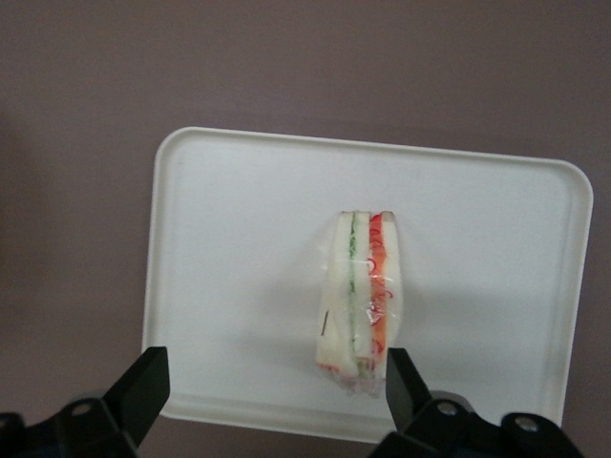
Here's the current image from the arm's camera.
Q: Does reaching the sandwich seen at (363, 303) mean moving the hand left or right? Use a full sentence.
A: Relative to the end effector, the sandwich seen at (363, 303) falls on the right.
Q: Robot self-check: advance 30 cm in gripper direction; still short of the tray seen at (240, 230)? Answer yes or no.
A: no
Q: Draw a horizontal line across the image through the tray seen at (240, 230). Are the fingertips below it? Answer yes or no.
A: Yes.
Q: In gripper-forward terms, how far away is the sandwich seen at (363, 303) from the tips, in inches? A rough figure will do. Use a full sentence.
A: Moving straight along its axis, the tool tip reaches the level of the sandwich seen at (363, 303) after 4 in.
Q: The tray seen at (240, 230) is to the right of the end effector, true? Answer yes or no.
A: no
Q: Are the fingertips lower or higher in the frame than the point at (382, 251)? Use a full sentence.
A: The fingertips are lower in the frame.
